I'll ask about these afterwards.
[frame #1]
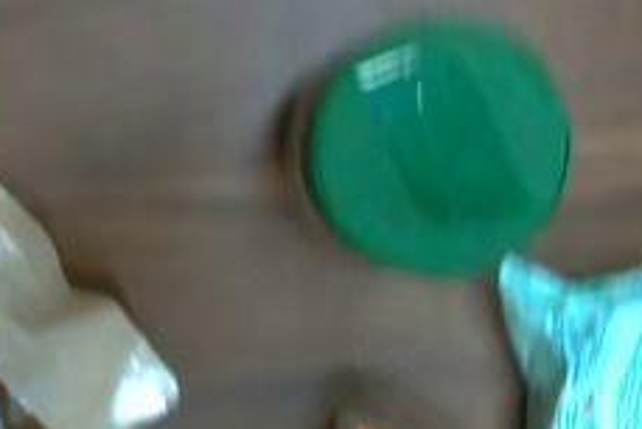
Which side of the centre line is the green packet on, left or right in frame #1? right
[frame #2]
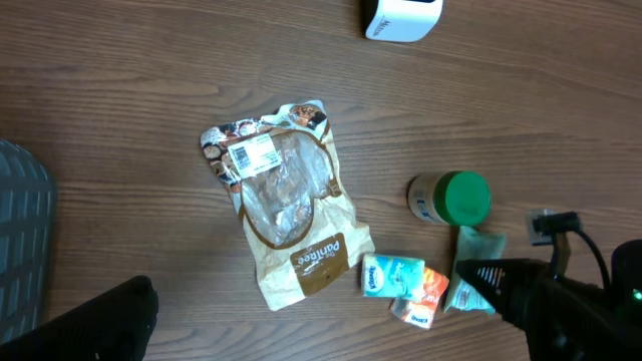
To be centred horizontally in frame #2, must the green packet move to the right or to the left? left
